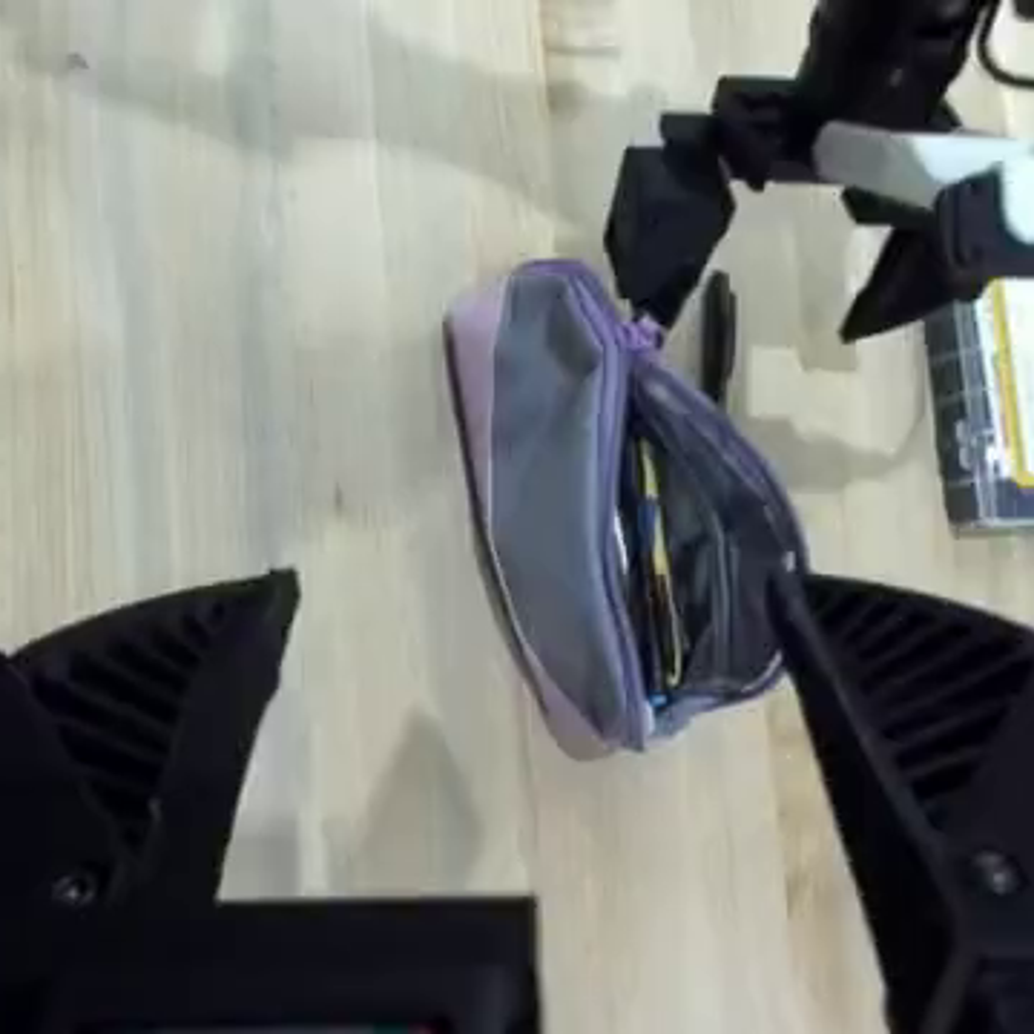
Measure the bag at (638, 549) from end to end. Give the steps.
Actual size: about 21.2 cm
Edges: (514, 274), (711, 708)
Size in the image = sqrt((711 - 514)^2 + (708 - 274)^2) = 477 px
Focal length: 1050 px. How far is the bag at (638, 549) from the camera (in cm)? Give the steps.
Distance from the camera = focal length * actual size / size in the image = 1050 * 21.2 / 477 = 46.7 cm
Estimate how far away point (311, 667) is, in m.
0.450
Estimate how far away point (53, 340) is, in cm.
43.0
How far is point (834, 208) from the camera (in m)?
0.597
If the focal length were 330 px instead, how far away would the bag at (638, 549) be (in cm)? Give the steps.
Distance from the camera = focal length * actual size / size in the image = 330 * 21.2 / 477 = 14.7 cm
